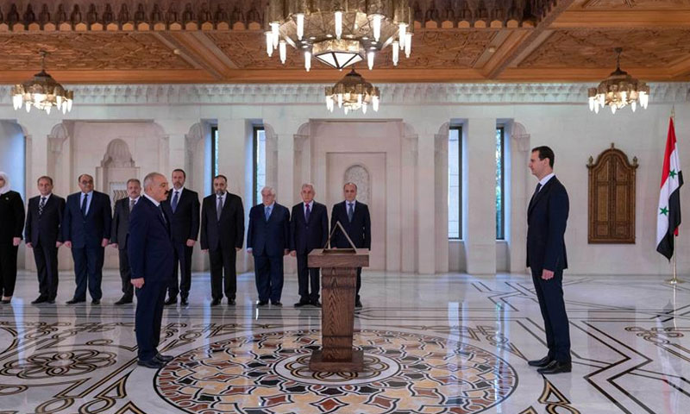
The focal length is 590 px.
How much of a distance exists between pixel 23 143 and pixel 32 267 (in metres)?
2.81

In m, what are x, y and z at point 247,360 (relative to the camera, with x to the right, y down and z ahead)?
(-0.84, 1.31, 5.07)

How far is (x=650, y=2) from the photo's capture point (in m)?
7.43

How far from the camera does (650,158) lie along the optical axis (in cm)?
1184

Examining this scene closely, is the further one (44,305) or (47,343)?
(44,305)

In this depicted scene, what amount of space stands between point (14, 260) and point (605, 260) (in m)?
10.5

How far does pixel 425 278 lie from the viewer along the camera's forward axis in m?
11.3

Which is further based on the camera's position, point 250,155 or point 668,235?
point 250,155

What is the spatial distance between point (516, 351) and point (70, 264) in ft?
34.1

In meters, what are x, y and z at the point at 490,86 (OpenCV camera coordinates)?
(2.88, -2.39, 11.74)

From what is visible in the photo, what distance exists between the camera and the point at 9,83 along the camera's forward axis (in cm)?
1170

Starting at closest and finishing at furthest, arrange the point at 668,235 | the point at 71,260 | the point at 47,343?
the point at 47,343 < the point at 668,235 < the point at 71,260

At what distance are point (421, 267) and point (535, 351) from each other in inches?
261

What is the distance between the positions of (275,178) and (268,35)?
22.4ft

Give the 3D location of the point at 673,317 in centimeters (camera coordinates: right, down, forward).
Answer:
(397, 134, 715)

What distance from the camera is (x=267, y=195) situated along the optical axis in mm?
7906

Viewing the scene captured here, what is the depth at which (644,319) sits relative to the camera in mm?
7031

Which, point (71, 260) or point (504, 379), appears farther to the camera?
point (71, 260)

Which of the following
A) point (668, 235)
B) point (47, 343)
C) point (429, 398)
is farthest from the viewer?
point (668, 235)

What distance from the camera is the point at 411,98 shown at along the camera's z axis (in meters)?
11.9

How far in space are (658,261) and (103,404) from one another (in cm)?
1122

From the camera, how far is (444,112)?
1196cm

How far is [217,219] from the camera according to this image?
7.96 m
